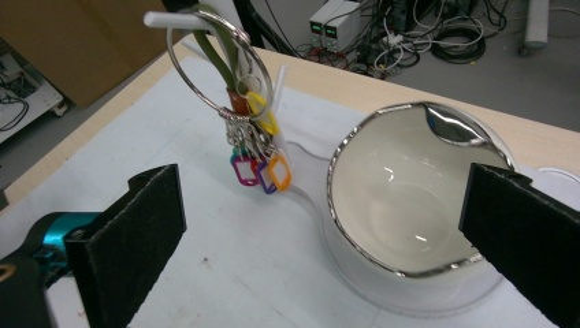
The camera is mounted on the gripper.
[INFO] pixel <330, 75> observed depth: 44.9 cm
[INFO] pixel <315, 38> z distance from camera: 147.9 cm
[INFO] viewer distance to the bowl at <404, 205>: 27.7 cm
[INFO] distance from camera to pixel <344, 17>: 138.1 cm
